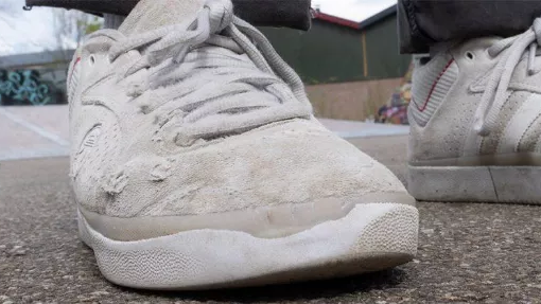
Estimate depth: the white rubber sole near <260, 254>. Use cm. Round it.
40 centimetres

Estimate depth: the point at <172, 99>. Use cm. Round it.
46 centimetres

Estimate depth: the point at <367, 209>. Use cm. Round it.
40 centimetres

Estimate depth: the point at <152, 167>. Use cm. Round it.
44 centimetres

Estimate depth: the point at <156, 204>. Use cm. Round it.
43 centimetres

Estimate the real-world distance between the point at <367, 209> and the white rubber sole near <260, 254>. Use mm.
44 millimetres

